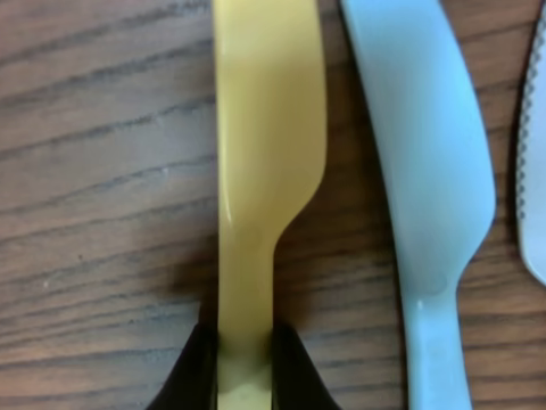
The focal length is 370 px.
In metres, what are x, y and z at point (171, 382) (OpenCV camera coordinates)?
(-0.018, 0.031, 0.063)

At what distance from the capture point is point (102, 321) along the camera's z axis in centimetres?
9.2

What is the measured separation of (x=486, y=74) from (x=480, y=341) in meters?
0.07

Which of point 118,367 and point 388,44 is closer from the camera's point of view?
point 388,44

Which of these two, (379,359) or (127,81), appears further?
(379,359)

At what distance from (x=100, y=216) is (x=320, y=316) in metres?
0.06

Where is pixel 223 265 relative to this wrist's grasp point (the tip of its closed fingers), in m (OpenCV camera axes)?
(-0.004, -0.020, -0.008)

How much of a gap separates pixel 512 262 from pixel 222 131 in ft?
0.26

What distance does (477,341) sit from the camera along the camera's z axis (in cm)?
10.2

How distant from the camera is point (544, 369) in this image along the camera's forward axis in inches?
4.18

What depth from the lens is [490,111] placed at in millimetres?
84

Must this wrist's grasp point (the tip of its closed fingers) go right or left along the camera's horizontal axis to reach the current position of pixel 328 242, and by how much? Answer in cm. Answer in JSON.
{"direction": "right", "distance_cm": 2.1}

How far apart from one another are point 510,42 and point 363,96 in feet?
0.10

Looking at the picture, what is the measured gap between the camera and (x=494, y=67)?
0.265 feet

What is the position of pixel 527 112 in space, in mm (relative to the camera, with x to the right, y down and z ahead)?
(54, -20, 83)

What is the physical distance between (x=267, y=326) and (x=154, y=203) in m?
0.04

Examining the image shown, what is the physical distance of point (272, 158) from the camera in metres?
0.08

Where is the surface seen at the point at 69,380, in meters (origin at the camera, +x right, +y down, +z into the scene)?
(-0.056, 0.048, 0.096)

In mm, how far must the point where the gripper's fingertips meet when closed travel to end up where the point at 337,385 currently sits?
31

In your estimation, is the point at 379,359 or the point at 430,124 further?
the point at 379,359

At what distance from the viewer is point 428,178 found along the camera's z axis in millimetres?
83

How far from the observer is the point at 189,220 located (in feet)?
0.28

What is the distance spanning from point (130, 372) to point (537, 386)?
11.2 centimetres

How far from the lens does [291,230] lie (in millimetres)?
88
